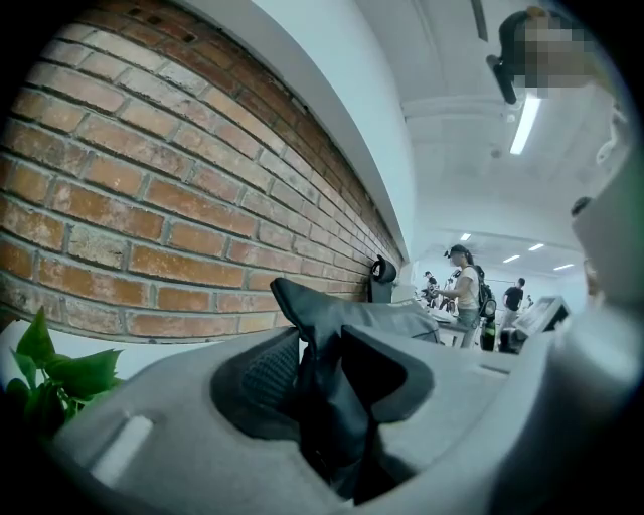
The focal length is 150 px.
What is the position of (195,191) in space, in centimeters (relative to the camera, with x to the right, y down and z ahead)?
(-23.2, -11.7, 22.3)

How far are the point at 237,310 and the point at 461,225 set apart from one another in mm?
3579

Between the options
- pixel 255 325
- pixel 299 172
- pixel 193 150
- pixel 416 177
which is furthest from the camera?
pixel 416 177

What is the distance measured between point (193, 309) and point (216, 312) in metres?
0.05

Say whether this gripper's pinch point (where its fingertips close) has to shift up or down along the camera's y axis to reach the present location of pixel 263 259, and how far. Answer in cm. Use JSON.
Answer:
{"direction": "up", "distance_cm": 4.2}

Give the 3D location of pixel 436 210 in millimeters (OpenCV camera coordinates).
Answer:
(2172, -827, 2412)

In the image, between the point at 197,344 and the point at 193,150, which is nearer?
the point at 193,150

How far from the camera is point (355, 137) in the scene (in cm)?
43.2

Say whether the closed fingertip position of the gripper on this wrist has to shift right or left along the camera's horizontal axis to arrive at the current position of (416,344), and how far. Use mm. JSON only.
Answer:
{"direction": "right", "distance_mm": 46}

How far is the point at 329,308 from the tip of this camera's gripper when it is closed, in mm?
14

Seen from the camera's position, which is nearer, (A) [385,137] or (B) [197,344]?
(B) [197,344]

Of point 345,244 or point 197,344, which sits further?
point 345,244

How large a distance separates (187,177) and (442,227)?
142.37 inches

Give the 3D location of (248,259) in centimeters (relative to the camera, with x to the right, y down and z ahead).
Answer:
(-17.0, 1.1, 33.4)

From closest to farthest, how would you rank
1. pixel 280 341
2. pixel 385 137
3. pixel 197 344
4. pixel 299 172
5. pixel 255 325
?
1. pixel 280 341
2. pixel 197 344
3. pixel 255 325
4. pixel 299 172
5. pixel 385 137

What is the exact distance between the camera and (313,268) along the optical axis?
535 millimetres

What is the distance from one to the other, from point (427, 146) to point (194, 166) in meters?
2.72

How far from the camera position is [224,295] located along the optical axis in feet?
0.97

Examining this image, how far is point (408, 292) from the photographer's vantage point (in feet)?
4.89

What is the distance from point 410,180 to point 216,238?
1.90 metres

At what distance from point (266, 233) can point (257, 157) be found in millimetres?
187

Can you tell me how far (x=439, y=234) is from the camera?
272.1cm

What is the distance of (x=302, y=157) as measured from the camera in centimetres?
41.7

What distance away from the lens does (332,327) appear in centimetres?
11.0

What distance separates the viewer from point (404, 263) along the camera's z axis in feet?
8.14

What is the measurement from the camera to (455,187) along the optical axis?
1.98 m

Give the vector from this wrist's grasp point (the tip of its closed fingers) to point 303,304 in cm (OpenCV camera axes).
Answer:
(-2.2, -1.5, 0.4)
